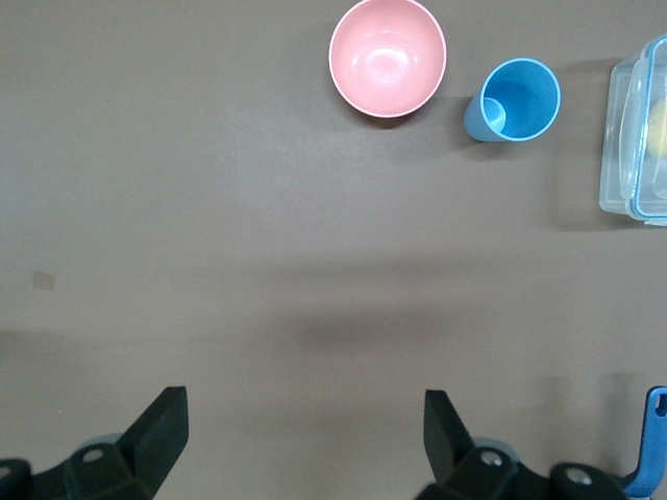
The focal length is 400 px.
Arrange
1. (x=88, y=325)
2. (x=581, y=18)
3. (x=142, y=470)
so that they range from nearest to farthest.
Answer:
(x=142, y=470), (x=581, y=18), (x=88, y=325)

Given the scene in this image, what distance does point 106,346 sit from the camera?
567mm

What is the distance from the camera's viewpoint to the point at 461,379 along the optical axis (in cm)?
56.6

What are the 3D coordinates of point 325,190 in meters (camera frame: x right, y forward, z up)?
(-0.014, 0.536, 0.082)

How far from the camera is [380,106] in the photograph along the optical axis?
500mm

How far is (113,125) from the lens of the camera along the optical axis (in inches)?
20.83

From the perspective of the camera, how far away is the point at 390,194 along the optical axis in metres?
0.536

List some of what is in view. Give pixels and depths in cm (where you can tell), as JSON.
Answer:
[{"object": "blue cup", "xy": [516, 99], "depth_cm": 48.5}, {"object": "clear container", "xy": [636, 136]}, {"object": "pink bowl", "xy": [388, 57], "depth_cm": 50.0}, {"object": "table", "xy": [303, 407], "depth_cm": 57.4}]

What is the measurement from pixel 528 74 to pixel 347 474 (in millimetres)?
573

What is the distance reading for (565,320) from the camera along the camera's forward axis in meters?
0.555

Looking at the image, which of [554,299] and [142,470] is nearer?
[142,470]

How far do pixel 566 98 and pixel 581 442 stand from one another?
1.577 ft

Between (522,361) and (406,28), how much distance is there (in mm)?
465

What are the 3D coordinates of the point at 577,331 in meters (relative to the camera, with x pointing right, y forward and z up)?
(0.336, 0.556, -0.112)

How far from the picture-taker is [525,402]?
56.9 centimetres

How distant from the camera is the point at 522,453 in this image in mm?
579

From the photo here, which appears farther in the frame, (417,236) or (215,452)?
(215,452)

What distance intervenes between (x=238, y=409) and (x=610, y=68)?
0.679 metres
